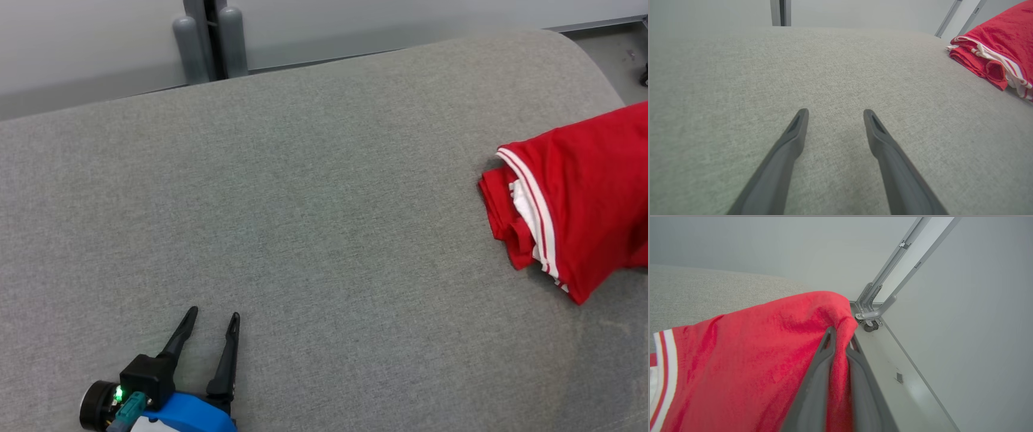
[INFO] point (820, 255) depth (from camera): 24.8 inches.
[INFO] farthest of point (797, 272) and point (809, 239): Point (797, 272).
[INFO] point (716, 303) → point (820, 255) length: 19.3 inches.
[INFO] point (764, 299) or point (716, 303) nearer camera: Point (716, 303).
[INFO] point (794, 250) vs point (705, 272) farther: Point (794, 250).
